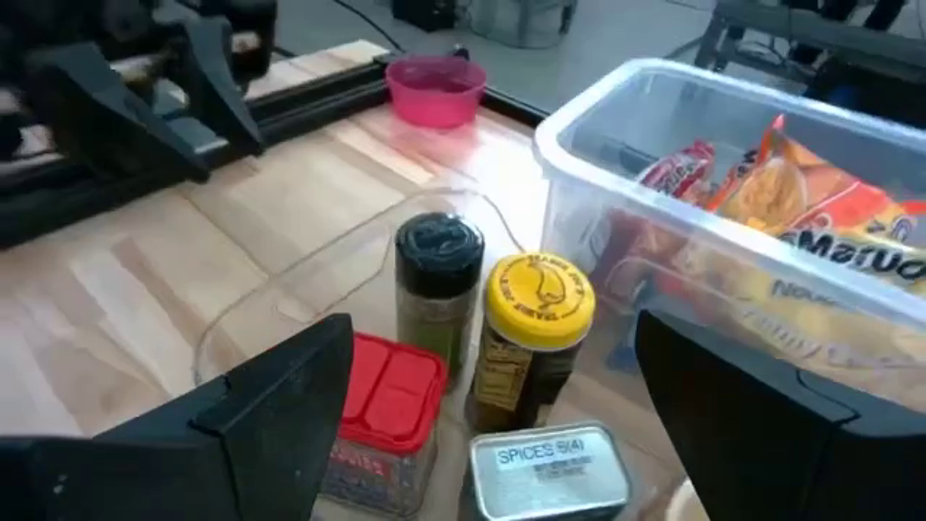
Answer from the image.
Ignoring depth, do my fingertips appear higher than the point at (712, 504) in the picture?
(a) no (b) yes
b
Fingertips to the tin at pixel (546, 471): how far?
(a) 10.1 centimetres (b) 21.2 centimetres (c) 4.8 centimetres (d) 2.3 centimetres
a
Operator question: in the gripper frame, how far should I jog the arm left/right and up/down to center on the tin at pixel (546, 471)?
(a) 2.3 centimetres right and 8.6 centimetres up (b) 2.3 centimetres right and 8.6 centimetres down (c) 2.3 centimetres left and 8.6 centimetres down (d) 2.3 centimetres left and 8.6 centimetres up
b
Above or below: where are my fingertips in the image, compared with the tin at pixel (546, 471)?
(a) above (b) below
a
